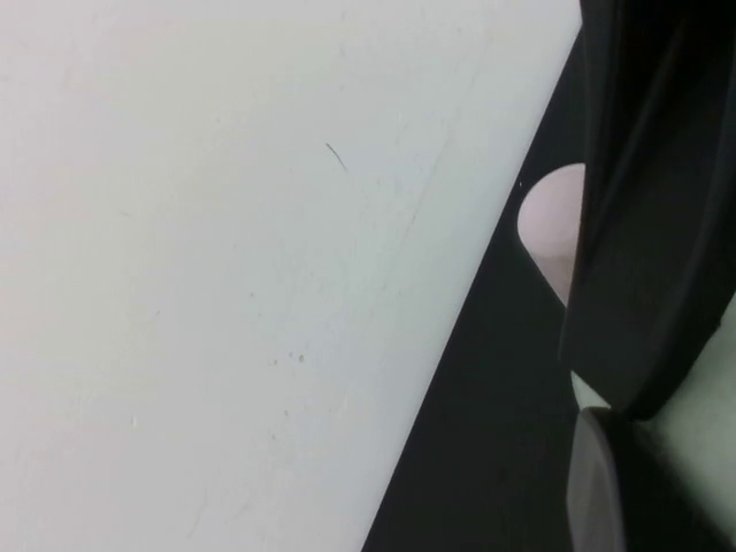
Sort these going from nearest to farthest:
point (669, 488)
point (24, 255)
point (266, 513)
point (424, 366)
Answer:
point (669, 488) < point (24, 255) < point (266, 513) < point (424, 366)

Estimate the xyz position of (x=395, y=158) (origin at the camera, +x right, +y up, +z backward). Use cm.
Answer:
(1.9, 9.9, -55.2)

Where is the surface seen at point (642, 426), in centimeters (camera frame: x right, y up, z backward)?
(4.1, -2.1, -10.5)

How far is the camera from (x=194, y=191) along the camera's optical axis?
45.0 centimetres

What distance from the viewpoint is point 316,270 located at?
516 millimetres

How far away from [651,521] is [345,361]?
0.465m

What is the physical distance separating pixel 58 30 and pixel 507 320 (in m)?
0.380

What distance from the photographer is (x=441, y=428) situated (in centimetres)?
57.2

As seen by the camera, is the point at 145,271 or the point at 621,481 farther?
the point at 145,271

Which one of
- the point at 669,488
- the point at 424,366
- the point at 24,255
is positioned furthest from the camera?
the point at 424,366

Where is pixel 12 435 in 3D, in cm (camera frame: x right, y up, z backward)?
(-20.1, -8.6, -39.6)

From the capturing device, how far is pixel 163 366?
449mm

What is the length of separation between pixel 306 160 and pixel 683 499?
440 millimetres

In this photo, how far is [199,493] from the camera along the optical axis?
0.474 m

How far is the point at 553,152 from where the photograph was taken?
0.627 metres

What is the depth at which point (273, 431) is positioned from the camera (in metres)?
0.506

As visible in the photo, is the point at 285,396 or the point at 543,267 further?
the point at 285,396

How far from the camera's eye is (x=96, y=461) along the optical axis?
428 mm

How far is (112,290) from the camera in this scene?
16.68 inches

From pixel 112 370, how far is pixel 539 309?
0.320 meters

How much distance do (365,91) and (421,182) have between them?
89 mm

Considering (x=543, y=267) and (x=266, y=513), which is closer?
(x=543, y=267)

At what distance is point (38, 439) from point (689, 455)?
0.393 meters
